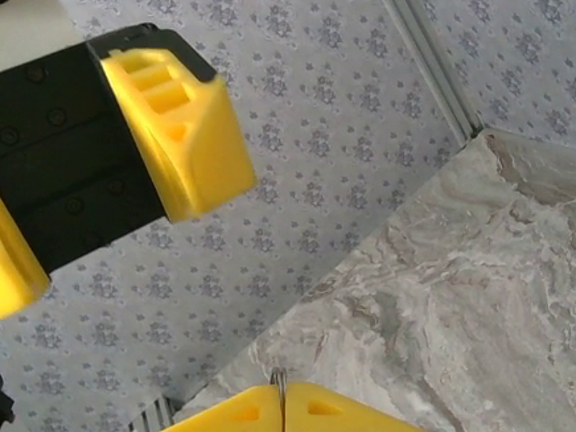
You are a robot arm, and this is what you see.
* **the spot at pixel (507, 325) vs the spot at pixel (416, 173) closest:** the spot at pixel (507, 325)
* **Distance (the spot at pixel (416, 173), the spot at pixel (114, 81)):** 856mm
* **depth margin the spot at pixel (243, 308) over the spot at pixel (436, 356):** 266mm
* **distance between the spot at pixel (459, 139) and the spot at pixel (507, 325):** 443mm
* **the spot at pixel (412, 50) camera range:** 860mm
